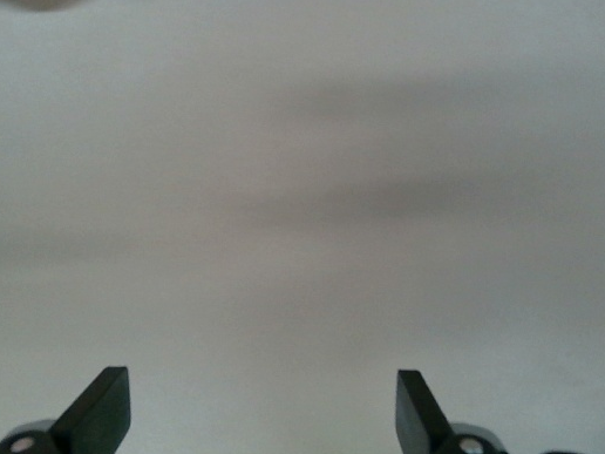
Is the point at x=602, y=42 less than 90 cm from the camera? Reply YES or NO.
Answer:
YES.
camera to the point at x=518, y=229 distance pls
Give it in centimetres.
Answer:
Around 47 cm.
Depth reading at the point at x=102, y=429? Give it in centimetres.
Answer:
Its depth is about 13 cm.
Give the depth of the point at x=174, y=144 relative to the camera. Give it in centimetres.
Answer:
Depth: 39 cm.
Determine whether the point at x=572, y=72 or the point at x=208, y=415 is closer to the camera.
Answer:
The point at x=572, y=72.
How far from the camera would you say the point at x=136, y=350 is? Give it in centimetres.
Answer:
Close to 47 cm.
